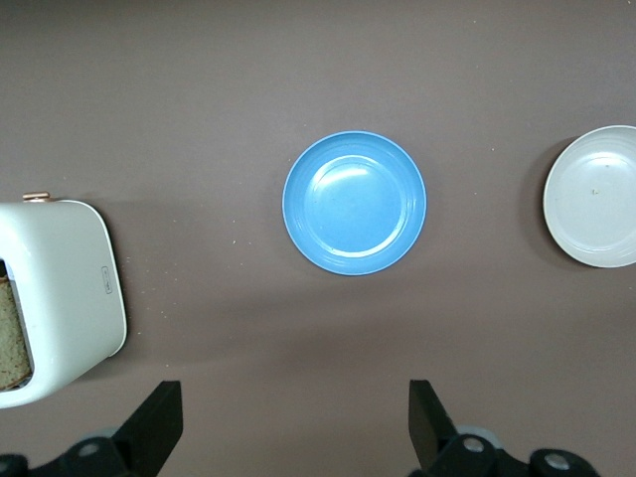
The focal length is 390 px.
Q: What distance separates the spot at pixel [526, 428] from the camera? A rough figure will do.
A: It's about 59 cm away.
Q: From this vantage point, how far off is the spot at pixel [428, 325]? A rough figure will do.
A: It's 57 cm away.
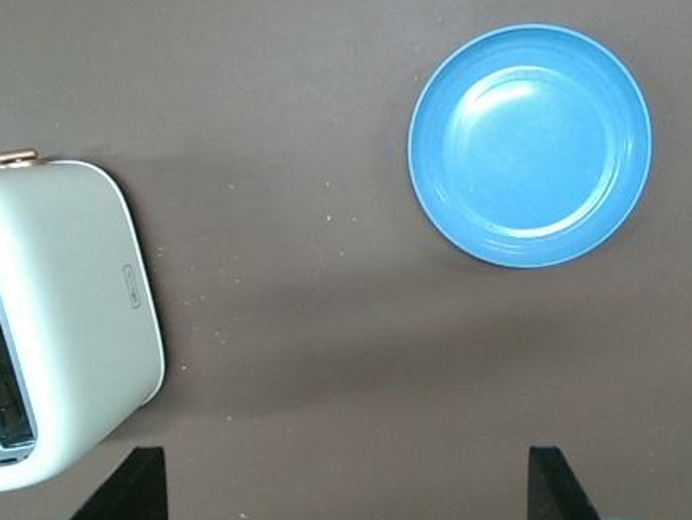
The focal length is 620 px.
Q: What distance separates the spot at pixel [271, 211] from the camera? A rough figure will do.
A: It's about 55 cm away.
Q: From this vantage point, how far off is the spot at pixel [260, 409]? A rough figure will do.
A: It's 59 cm away.
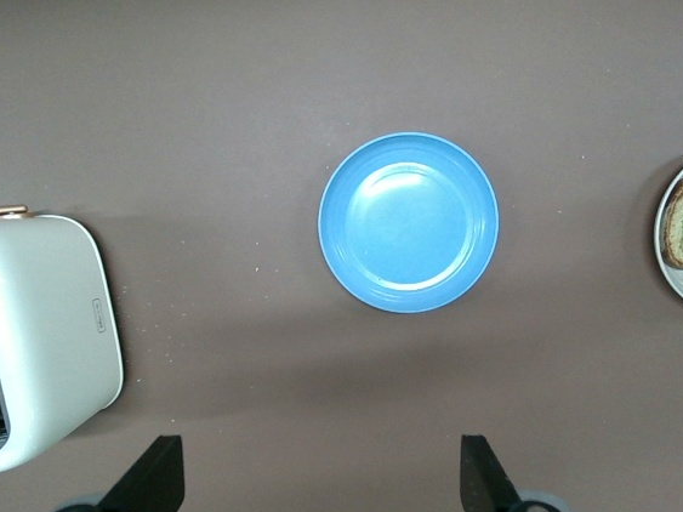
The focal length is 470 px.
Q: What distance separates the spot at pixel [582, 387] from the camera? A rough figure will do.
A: It's about 55 cm away.
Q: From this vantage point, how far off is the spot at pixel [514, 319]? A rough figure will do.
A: It's 55 cm away.
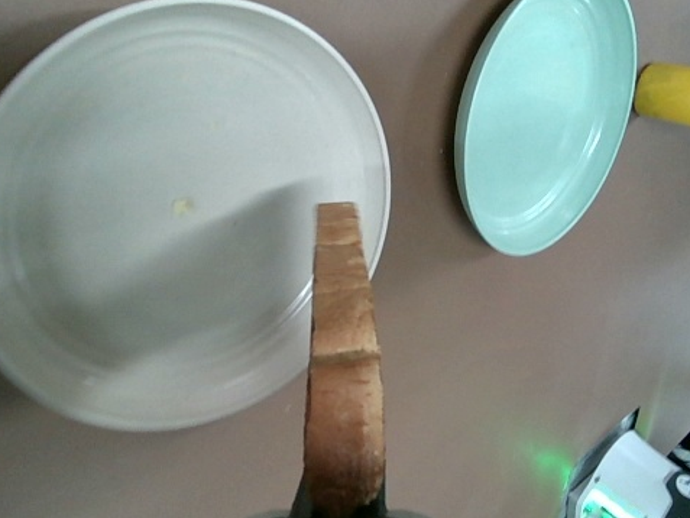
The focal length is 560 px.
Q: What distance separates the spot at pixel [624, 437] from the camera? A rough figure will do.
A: It's about 83 cm away.
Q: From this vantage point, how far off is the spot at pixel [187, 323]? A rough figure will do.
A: It's 28 cm away.
